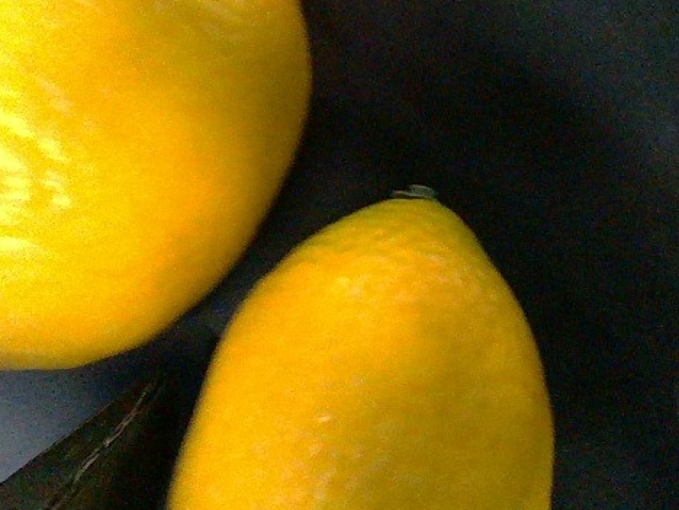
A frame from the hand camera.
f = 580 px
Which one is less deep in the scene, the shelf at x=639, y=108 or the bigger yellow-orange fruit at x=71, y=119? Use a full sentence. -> For the shelf at x=639, y=108 versus the bigger yellow-orange fruit at x=71, y=119, closer to the camera is the bigger yellow-orange fruit.
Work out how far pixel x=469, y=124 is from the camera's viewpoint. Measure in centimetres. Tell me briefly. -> From the lens, pixel x=469, y=124 is about 13.7 centimeters away.
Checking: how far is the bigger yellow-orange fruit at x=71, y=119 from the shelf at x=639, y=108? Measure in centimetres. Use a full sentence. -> The distance of the bigger yellow-orange fruit at x=71, y=119 from the shelf at x=639, y=108 is about 13.0 centimeters.
